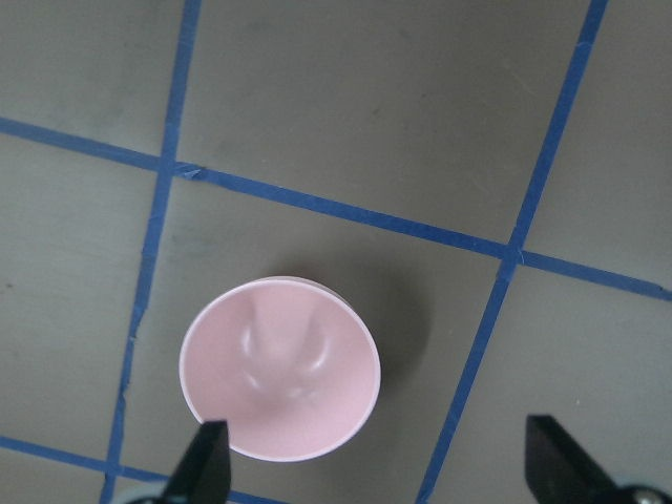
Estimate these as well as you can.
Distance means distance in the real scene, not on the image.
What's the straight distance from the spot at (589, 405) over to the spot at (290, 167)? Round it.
Roughly 27cm.
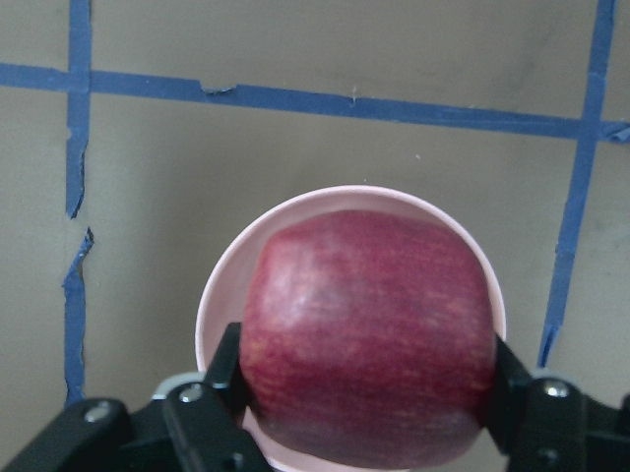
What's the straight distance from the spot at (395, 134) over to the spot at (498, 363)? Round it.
Roughly 13cm.
